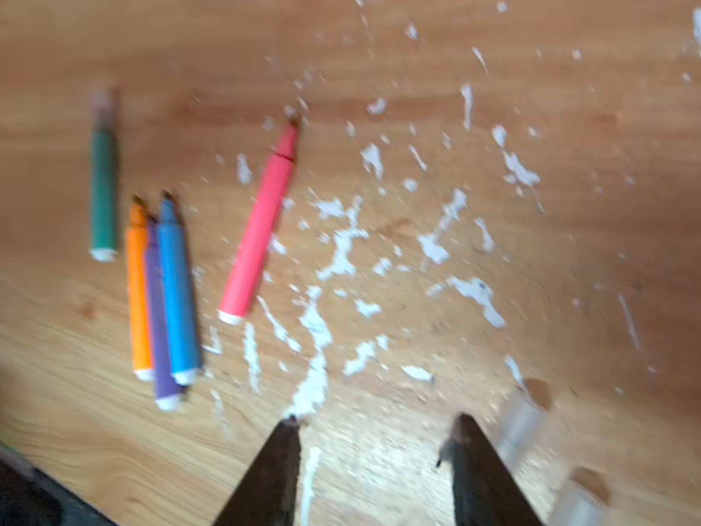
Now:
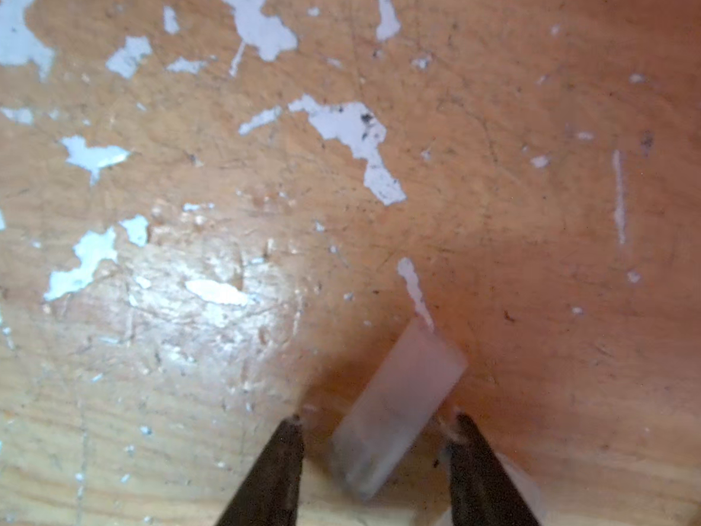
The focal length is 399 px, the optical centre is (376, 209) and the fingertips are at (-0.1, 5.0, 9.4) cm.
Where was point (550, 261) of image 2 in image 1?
[593, 358]
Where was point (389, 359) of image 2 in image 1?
[505, 414]
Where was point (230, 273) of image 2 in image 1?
[423, 363]
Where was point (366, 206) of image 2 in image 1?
[485, 327]
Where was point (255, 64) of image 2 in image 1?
[432, 265]
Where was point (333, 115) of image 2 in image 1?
[467, 285]
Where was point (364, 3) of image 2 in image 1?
[477, 235]
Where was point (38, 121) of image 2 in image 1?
[347, 294]
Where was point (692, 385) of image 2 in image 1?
out of view
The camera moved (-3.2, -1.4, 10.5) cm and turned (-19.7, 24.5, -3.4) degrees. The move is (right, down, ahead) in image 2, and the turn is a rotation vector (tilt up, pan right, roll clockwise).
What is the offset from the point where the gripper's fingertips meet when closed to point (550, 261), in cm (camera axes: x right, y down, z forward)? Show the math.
In image 1: (593, 358)
Lens distortion: small
With the camera's turn undone = (593, 358) rotated by (19.7, -24.5, 3.4) degrees = (393, 210)
Parallax in x = 393 - 550 = -157 px
Pixels from centre = 393 - 376 = 17 px
Depth = (focal length × move right - pixels from centre × move ahead) / parallax = (399 × (-3.2) - 17 × 10.5) / (-157) = (-1276.8 - 178.5) / (-157) = -1455.3 / (-157) = 9.3 cm
Right of the camera = (x - centre x) × depth / focal length = (550 - 376) × 9.3 / 399 = 4.1 cm
Down from the camera = (y - centre y) × depth / focal length = (261 - 209) × 9.3 / 399 = 1.2 cm
From the fingertips = (right, down, depth) - fingertips = (4.1, 1.2, 9.3) - (-0.1, 5.0, 9.4) = (4.2, -3.8, -0.1) cm
Between the fingers? no
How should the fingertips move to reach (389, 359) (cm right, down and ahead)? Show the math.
In image 1: (505, 414)
Lens distortion: small, but non-square pixels can throw off triangulation
Depth ≈ 9.7 cm
Right of the camera ≈ 0.3 cm
Down from the camera ≈ 3.4 cm
From the fingertips = (right, down, depth) - fingertips = (0.3, 3.4, 9.7) - (-0.1, 5.0, 9.4) = (0.4, -1.6, 0.3) cm
Between the fingers? maybe
